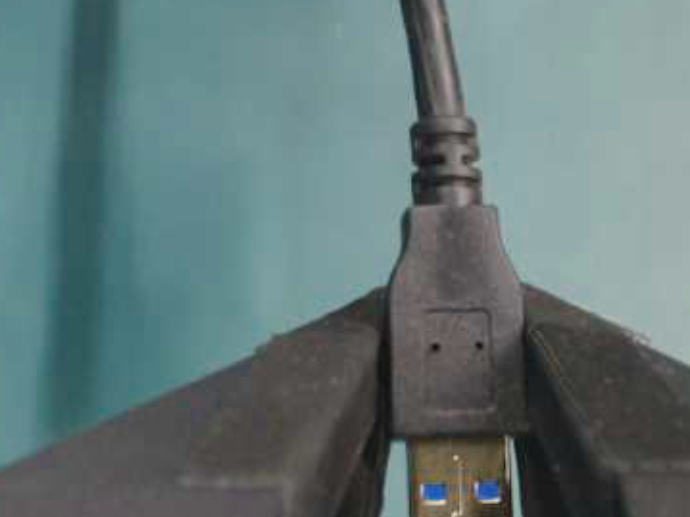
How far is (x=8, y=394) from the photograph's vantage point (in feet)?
0.64

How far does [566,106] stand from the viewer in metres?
0.21

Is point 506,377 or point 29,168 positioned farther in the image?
point 29,168

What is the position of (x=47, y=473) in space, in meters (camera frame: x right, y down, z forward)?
(-0.022, 0.016, 0.090)

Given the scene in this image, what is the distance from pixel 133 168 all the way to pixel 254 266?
0.99 inches

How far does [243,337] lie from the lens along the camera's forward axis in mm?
203

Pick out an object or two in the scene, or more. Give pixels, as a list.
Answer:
- wire [433, 37]

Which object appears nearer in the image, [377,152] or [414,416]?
[414,416]

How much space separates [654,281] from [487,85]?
0.153 feet

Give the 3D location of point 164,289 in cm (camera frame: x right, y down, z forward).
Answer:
(-2.9, 0.5, 20.0)

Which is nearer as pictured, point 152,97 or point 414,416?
point 414,416

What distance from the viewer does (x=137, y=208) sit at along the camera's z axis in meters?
0.20

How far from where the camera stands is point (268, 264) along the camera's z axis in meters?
0.20

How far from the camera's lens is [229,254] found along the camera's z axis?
0.664 feet

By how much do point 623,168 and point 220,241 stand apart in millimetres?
73

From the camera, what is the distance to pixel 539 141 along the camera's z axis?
213mm

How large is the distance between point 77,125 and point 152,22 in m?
0.02

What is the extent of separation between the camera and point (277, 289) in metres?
0.20
